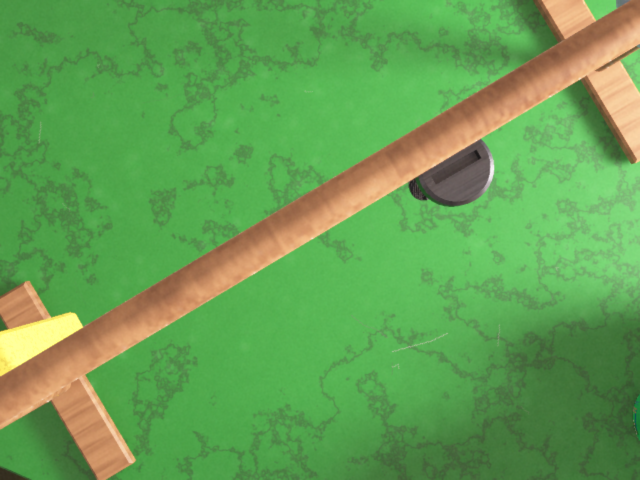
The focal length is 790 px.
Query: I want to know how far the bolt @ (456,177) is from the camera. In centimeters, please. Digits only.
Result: 31.3
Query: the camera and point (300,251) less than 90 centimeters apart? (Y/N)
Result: Y
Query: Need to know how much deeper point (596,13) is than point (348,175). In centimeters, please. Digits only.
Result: 34.0
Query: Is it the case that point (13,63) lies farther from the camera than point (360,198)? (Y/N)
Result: Y
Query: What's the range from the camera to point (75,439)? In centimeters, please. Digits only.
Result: 60.0
